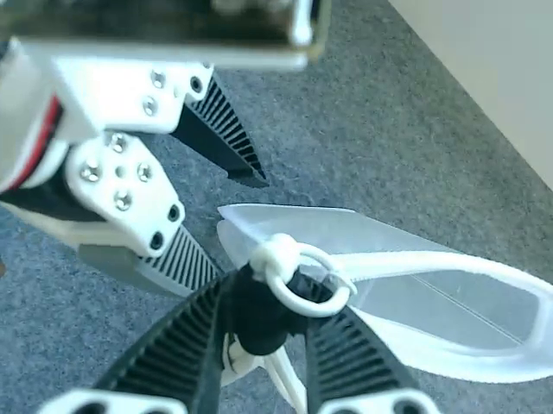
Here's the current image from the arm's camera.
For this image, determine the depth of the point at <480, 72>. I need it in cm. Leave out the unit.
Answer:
46.9
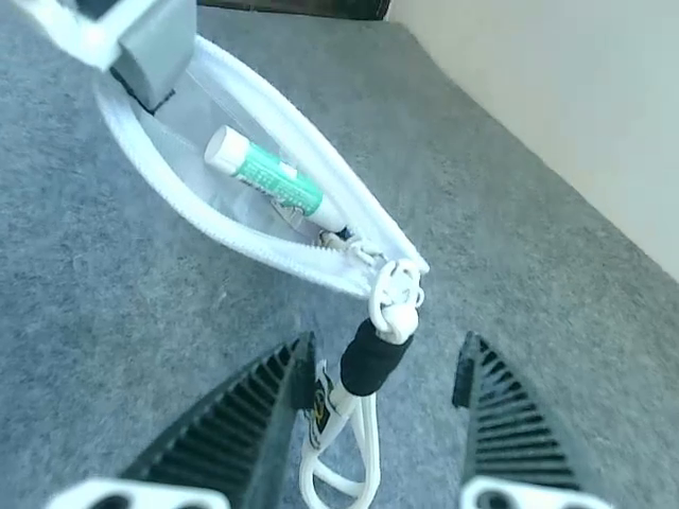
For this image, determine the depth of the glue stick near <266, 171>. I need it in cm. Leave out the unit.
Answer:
21.2
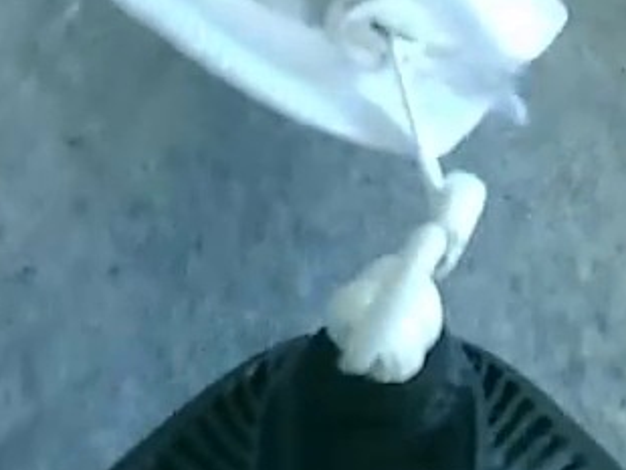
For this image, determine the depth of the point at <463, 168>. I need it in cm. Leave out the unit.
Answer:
24.2
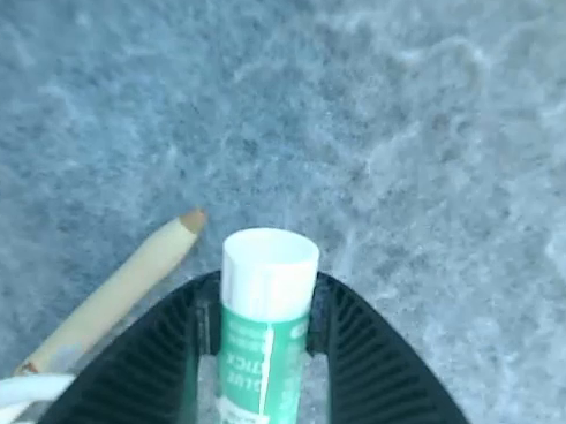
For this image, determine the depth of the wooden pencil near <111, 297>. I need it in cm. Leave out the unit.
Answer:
14.8
